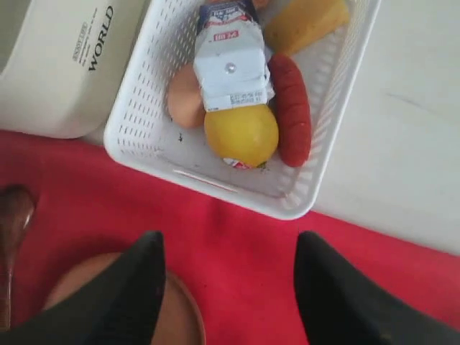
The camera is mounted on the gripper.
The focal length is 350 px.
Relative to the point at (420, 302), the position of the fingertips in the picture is higher.
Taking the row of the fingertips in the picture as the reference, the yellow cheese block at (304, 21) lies above it.
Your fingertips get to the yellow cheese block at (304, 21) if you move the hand 2 inches to the right, 3 inches up and 8 inches forward.
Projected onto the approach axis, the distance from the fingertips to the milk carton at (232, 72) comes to 5 inches.
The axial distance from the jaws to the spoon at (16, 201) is 8 inches.
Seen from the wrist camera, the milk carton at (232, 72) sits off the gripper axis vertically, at 2 inches up.
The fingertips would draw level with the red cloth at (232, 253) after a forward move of 6 inches.
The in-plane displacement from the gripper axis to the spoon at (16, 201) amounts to 8 inches to the left and 3 inches down.
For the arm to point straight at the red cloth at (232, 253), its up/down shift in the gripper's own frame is 4 inches down.
